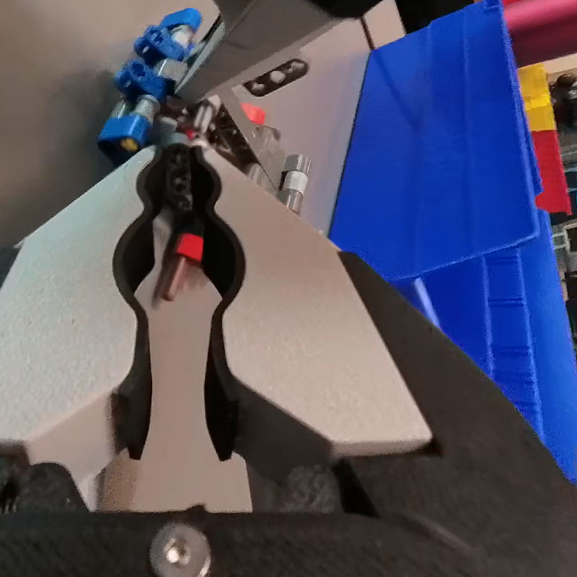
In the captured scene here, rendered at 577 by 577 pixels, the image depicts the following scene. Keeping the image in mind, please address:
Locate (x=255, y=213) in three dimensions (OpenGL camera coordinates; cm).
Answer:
(-0.7, 1.6, -10.4)

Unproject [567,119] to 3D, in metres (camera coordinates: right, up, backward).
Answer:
(1.088, 0.711, -2.261)

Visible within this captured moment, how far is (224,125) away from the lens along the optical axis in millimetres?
154

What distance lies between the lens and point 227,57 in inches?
4.14

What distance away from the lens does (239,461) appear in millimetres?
209

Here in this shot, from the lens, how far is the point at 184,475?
177 millimetres

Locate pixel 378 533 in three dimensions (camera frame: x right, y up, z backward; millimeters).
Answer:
(8, -23, -60)

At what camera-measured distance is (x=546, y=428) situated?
1.345ft

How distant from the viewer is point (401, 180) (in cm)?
31.5

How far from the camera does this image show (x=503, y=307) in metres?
0.476

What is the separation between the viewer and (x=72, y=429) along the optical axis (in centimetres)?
6.6

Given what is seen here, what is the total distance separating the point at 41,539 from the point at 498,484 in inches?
2.02

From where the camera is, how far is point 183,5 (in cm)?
19.2
